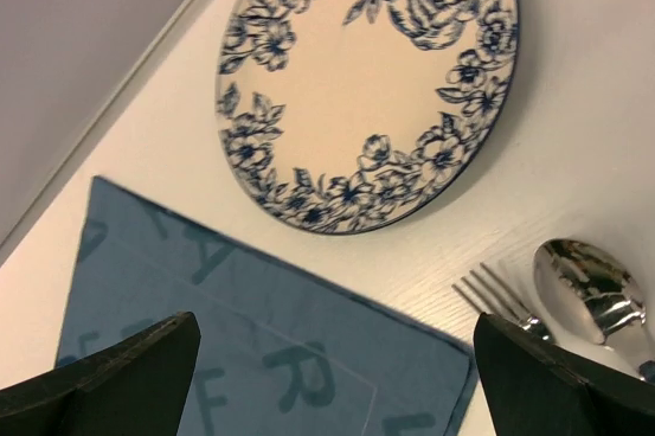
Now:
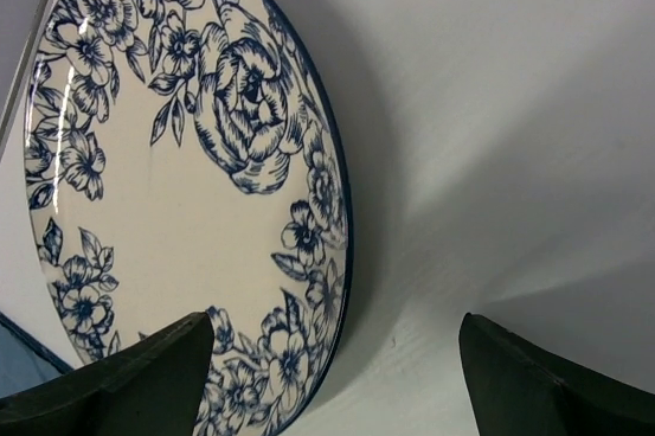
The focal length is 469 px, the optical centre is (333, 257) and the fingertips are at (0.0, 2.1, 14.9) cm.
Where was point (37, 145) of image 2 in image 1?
[239, 26]
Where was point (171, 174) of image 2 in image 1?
[358, 43]
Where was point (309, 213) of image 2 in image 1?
[475, 57]
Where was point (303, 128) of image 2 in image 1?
[482, 1]
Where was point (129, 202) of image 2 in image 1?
[312, 67]
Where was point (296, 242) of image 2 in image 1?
[459, 78]
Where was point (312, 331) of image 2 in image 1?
[467, 129]
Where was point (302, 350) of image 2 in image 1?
[456, 145]
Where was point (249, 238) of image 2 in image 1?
[418, 81]
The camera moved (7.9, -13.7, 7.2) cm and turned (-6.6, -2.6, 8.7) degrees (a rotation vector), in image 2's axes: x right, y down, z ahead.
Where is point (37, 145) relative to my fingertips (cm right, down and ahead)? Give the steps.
Match in image 1: (239, 26)
Lens distortion: small
Without the rotation = (239, 26) rotated by (6.6, 2.6, -8.7) degrees = (216, -26)
Shift in x = 216 − 37 = 179 px
Pixels from centre = 216 − 333 = -117 px
Depth = (focal length × move right − pixels from centre × move ahead) / shift = (469 × 7.9 − (-117) × 7.2) / 179 = (3705.1 − (-842.4)) / 179 = 4547.5 / 179 = 25.4 cm
Right of the camera ≈ -16.3 cm
Down from the camera ≈ -6.2 cm
From the fingertips = (right, down, depth) − fingertips = (-16.3, -6.2, 25.4) − (0.0, 2.1, 14.9) = (-16.3, -8.3, 10.5) cm
Between the fingers? no
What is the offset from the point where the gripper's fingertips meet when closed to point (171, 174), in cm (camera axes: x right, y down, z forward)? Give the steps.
Match in image 1: (358, 43)
Lens distortion: small
Without the rotation = (358, 43) rotated by (6.6, 2.6, -8.7) degrees = (342, -30)
Shift in y = -30 − 174 = -204 px
Pixels from centre = -30 − 257 = -287 px
Depth = (focal length × move down − pixels from centre × move ahead) / shift = (469 × (-13.7) − (-287) × 7.2) / (-204) = (-6425.3 − (-2066.4)) / (-204) = -4358.9 / (-204) = 21.4 cm
Right of the camera = (x − centre x) × depth / focal length = (171 − 333) × 21.4 / 469 = -7.4 cm
Down from the camera = (y − centre y) × depth / focal length = (174 − 257) × 21.4 / 469 = -3.8 cm
From the fingertips = (right, down, depth) − fingertips = (-7.4, -3.8, 21.4) − (0.0, 2.1, 14.9) = (-7.4, -5.9, 6.5) cm
Between the fingers? no
